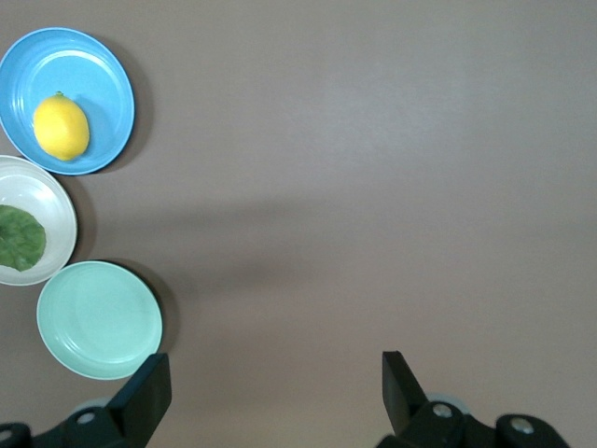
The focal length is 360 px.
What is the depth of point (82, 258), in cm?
56.9
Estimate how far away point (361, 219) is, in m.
0.542
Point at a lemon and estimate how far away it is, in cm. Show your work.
Pixel: (61, 129)
Endpoints: (41, 148), (80, 109)
Size in pixels = √((80 - 41)² + (148 - 109)²) = 55 px
Actual size ≈ 7.3 cm
Distance = focal length × actual size / size in pixels = 360 × 7.3 / 55 = 47.8 cm
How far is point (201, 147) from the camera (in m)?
0.532
